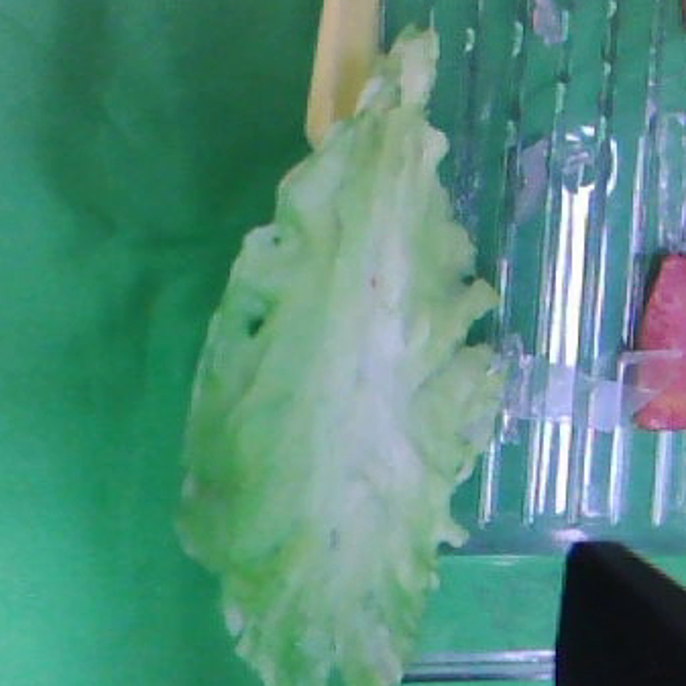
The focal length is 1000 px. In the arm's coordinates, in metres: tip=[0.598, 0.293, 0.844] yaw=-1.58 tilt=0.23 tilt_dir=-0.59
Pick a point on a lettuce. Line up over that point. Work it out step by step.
Lettuce: pixel (347, 402)
Spot straight below the gripper: (227, 546)
Gap right in the picture ~ 0.024 m
Gap up in the picture ~ 0.015 m
Picture right, in the arm's axes = (cos(yaw), sin(yaw)) = (cos(-1.58), sin(-1.58)) = (-0.009, -1.000)
Picture up, in the arm's axes = (-sin(yaw), cos(yaw)) = (1.000, -0.009)
Move = gap right * picture right + gap up * picture up = 0.024 * (-0.009, -1.000) + 0.015 * (1.000, -0.009) = (0.015, -0.024) m
Goal = tip + move = (0.598, 0.293) + (0.015, -0.024) = (0.613, 0.269) m
Distance to move = sqrt(0.015**2 + (-0.024)**2) = 0.028 m
Lined up before the move (within 0.02 m)? 0.028 >= 0.02, so no
